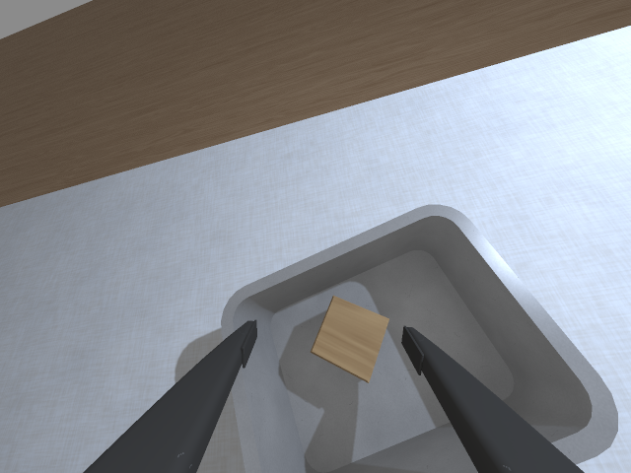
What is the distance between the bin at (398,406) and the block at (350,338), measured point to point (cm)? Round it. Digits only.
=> 6
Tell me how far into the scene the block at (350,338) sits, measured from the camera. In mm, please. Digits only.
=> 135
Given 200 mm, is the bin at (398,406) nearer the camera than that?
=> Yes.
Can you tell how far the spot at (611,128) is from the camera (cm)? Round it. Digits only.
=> 19
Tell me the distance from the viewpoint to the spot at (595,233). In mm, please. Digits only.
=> 163
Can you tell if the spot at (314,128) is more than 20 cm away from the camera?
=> Yes.
